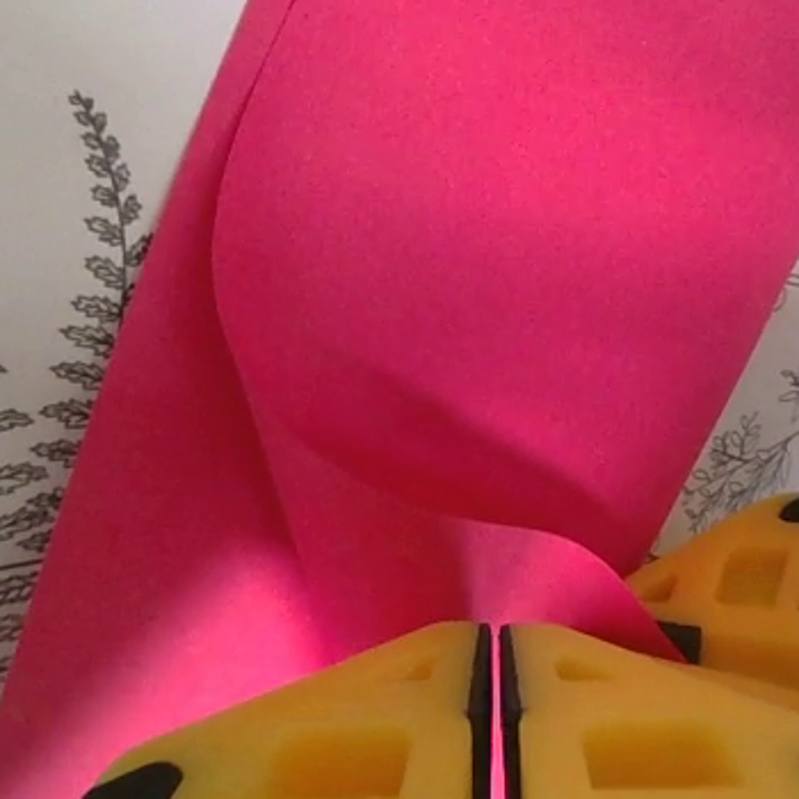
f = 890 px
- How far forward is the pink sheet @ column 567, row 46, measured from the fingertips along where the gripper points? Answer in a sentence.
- Ignoring sideways offset, the pink sheet @ column 567, row 46 is ahead of the fingertips along the gripper's pointing direction by 2.0 inches.
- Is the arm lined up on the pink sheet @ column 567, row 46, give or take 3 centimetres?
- nope
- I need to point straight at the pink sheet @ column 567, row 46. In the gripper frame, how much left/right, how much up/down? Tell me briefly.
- Go 0.4 inches right and 2.2 inches up.
